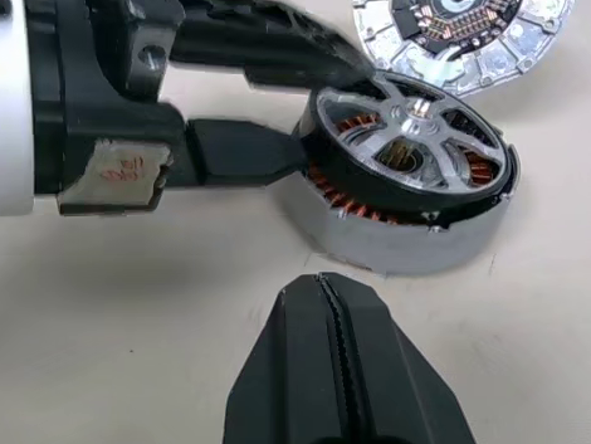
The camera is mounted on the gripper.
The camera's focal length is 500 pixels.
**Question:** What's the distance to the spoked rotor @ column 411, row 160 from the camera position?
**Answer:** 200 millimeters

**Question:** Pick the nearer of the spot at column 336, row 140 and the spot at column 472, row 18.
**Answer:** The spot at column 336, row 140

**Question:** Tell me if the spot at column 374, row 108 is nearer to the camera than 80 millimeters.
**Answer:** No

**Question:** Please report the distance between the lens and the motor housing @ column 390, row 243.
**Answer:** 188 millimeters

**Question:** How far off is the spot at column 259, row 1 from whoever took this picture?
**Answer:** 154 millimeters

